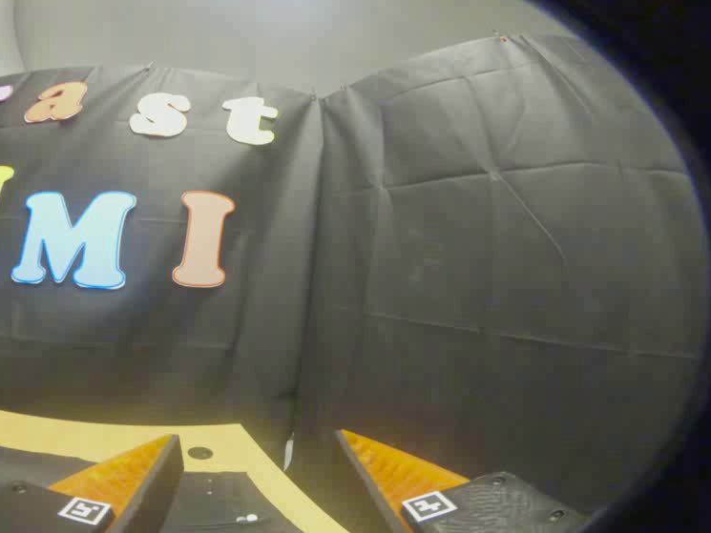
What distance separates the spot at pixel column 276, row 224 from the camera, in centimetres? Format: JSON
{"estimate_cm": 92.8}
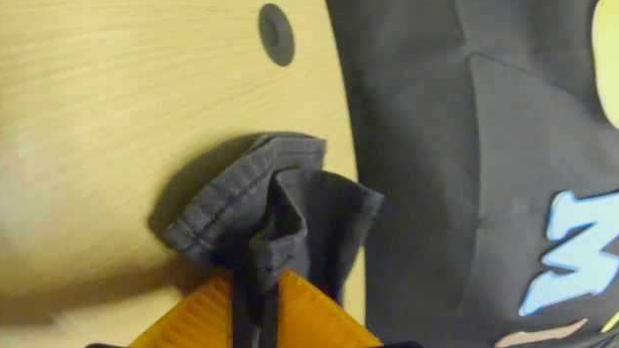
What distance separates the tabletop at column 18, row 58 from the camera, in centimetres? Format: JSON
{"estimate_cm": 8.0}
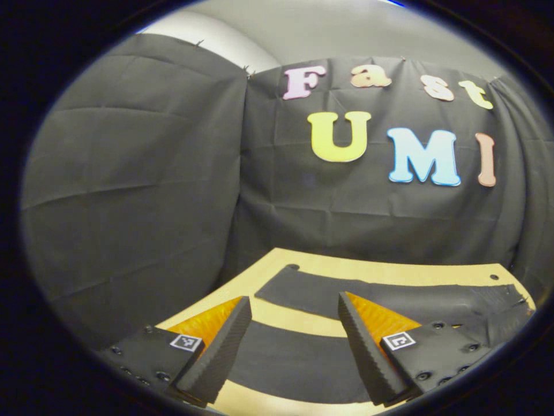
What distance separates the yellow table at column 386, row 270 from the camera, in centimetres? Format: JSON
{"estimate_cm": 58.7}
